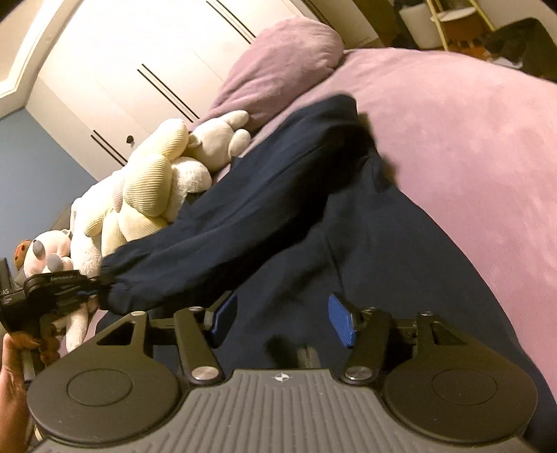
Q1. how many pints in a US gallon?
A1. 8 pints

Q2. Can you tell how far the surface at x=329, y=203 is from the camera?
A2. The distance between the lens and the surface at x=329, y=203 is 19.7 cm.

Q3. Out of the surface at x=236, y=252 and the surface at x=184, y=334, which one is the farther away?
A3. Of the surface at x=236, y=252 and the surface at x=184, y=334, the camera is farther from the surface at x=236, y=252.

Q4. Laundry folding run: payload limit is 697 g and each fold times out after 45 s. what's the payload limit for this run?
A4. 697 g

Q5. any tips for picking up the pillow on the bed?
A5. Pinch a corner and lift gently.

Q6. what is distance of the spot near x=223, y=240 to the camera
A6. The z-distance from the camera to the spot near x=223, y=240 is 20.5 cm.

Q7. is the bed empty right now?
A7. No, there are a dark garment, a pillow and stuffed toys on it.

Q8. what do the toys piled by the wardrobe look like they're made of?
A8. They look like soft plush fabric with stuffing inside.

